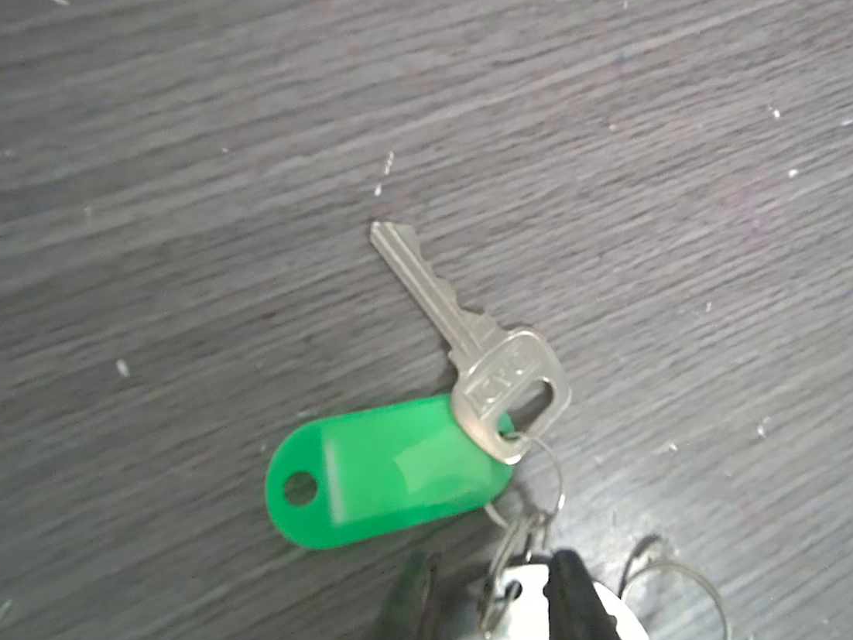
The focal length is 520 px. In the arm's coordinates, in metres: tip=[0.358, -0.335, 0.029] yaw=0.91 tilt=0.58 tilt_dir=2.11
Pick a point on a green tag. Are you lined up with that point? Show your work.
Green tag: pixel (375, 471)
Spot straight below the gripper: (468, 554)
Offset right in the image ≈ -0.019 m
Offset up in the image ≈ 0.018 m
Image right, in the arm's axes = (cos(yaw), sin(yaw)) = (cos(0.91), sin(0.91)) = (0.614, 0.790)
Image up, in the arm's axes = (-sin(yaw), cos(yaw)) = (-0.790, 0.614)
Move = offset right · image right + offset up · image up = -0.019 · (0.614, 0.790) + 0.018 · (-0.790, 0.614) = (-0.026, -0.004) m
Goal = tip + move = (0.358, -0.335) + (-0.026, -0.004) = (0.332, -0.339) m
Distance to move = √((-0.026)² + (-0.004)²) = 0.026 m
Lined up (within 0.02 m)? 0.026 ≥ 0.02, so no
